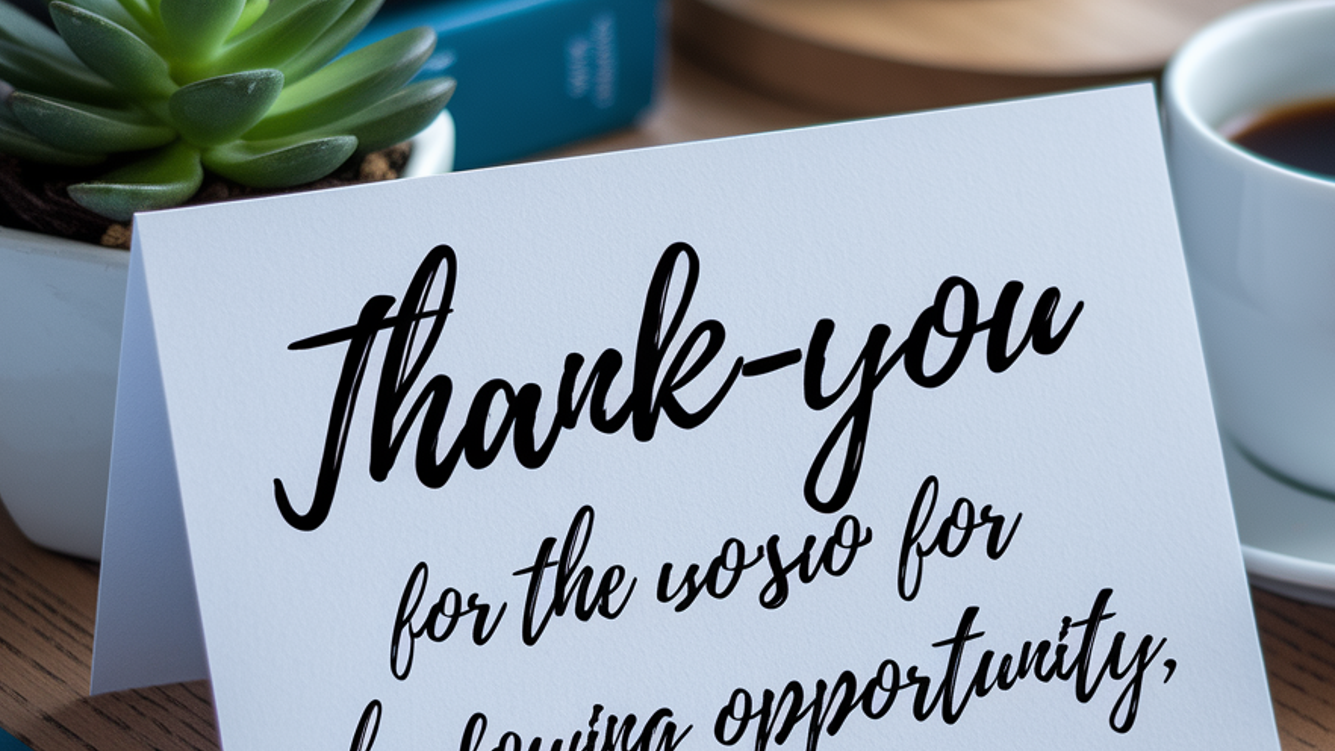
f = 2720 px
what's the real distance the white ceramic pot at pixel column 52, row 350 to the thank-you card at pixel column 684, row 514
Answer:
Roughly 10.2 cm in a straight line.
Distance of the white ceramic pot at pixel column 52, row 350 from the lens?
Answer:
About 40.6 cm from the camera.
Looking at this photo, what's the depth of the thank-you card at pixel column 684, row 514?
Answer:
I'd estimate 37.9 cm.
